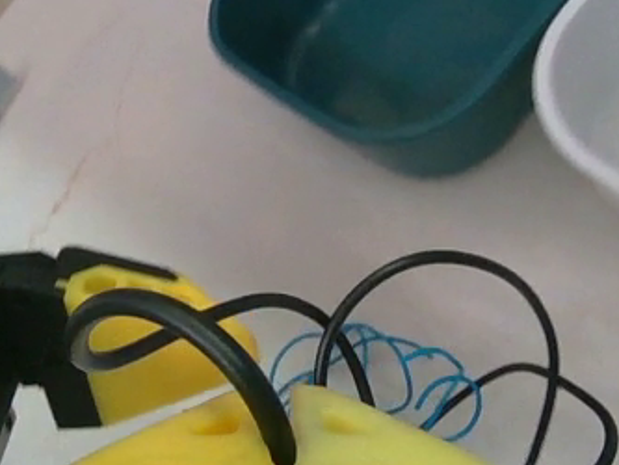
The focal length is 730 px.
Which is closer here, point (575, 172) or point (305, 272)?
point (575, 172)

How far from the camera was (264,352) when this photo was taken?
345 mm

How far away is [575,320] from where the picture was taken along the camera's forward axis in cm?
29.0

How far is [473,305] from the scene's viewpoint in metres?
0.310

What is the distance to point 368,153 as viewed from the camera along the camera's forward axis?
0.309 metres

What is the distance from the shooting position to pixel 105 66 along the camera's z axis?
47.9 centimetres

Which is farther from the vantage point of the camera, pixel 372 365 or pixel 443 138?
pixel 372 365

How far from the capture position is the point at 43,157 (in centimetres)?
47.1

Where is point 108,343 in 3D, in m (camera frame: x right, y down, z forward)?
(-0.060, 0.033, 0.220)

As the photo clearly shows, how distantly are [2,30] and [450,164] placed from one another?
407 millimetres

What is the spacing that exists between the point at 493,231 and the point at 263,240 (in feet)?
0.375

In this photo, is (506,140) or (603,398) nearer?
(603,398)

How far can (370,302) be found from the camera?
33.1cm

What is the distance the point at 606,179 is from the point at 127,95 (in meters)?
0.313

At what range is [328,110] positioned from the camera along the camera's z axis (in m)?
0.378

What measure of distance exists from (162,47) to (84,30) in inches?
3.29

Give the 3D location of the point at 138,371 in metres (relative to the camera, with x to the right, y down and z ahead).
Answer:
(-0.055, 0.044, 0.235)
